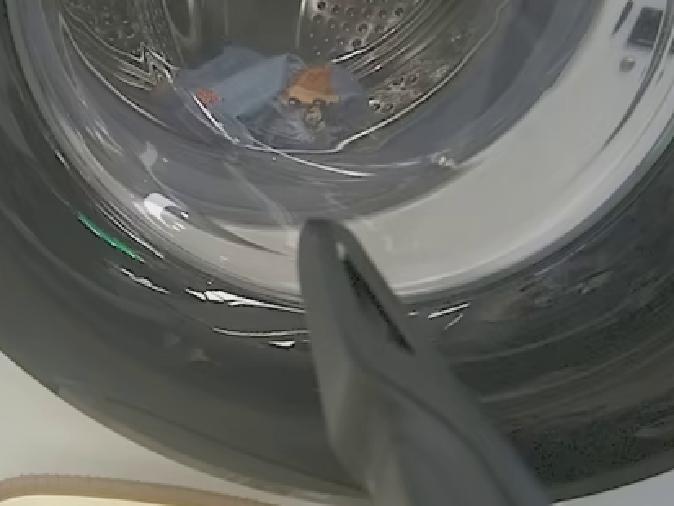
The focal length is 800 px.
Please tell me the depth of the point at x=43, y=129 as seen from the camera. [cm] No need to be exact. I'd estimate 38 cm.
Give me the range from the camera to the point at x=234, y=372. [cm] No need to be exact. Roughly 42 cm from the viewpoint.
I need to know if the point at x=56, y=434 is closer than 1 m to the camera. Yes.
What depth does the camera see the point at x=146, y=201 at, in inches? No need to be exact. It's roughly 16 in from the lens.
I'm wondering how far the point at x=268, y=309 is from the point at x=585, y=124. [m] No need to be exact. Best guess: 0.20 m.
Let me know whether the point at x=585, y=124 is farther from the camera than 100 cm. No.
